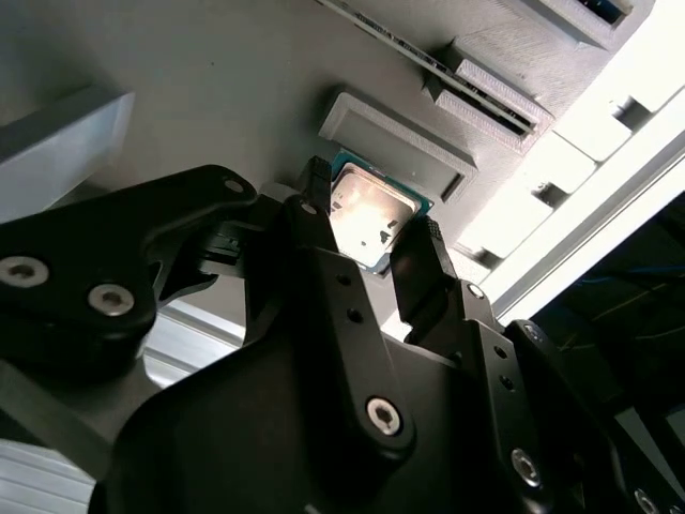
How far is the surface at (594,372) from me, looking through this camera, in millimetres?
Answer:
Looks like 1424 mm.
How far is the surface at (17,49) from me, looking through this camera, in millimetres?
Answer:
Looks like 149 mm.
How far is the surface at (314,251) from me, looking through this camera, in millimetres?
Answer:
Looks like 93 mm.
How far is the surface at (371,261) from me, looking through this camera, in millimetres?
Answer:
Looks like 162 mm.
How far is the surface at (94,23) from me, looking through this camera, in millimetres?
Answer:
Looks like 143 mm.
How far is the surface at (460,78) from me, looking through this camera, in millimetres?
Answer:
Looks like 128 mm.
